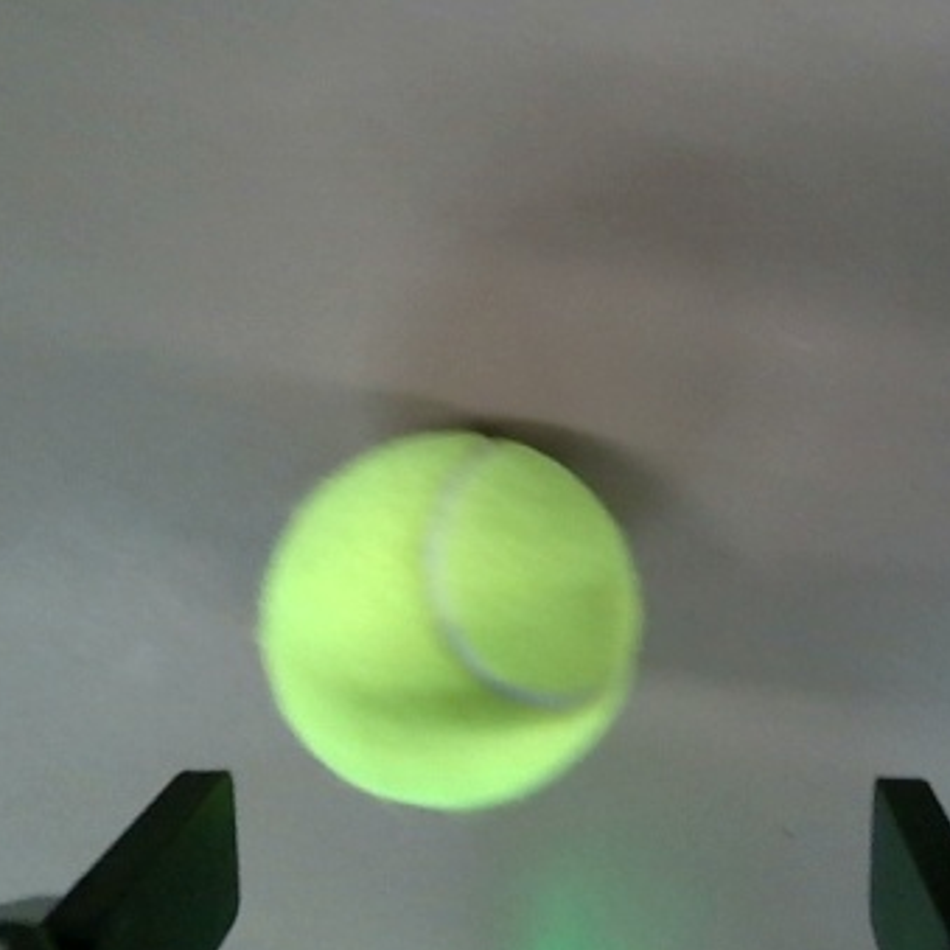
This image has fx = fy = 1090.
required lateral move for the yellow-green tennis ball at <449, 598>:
left
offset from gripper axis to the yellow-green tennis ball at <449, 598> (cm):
left: 2.0, up: 2.5
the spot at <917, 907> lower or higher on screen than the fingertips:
lower
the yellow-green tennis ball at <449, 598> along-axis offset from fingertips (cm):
2.0
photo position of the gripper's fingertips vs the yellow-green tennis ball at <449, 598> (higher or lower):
lower
